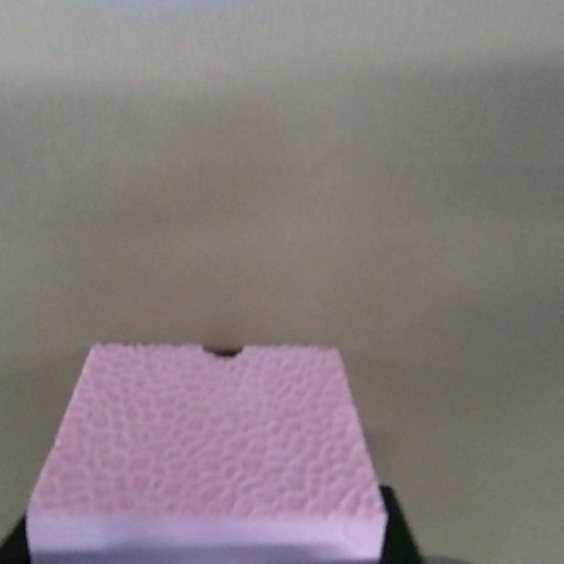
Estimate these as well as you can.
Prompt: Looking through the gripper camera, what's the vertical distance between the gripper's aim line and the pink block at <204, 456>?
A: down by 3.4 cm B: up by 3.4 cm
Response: B: up by 3.4 cm

